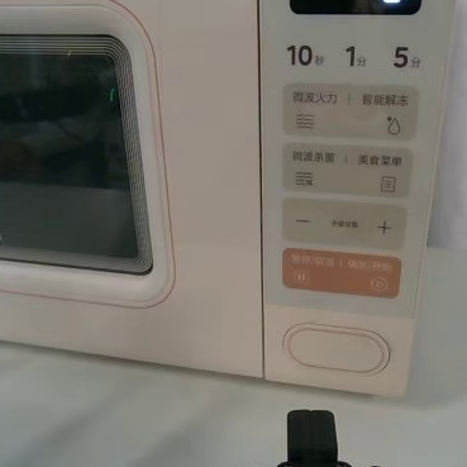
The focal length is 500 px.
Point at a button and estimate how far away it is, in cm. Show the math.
Pixel: (337, 349)
Edges: (283, 342), (388, 355)
Apparent span = √((388 - 283)² + (355 - 342)²) = 106 px
Real span ≈ 5.6 cm
Depth = focal length · real span / apparent span = 500 · 5.6 / 106 = 26.4 cm
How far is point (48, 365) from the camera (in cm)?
31.7
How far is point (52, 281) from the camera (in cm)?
29.1
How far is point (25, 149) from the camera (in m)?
0.266
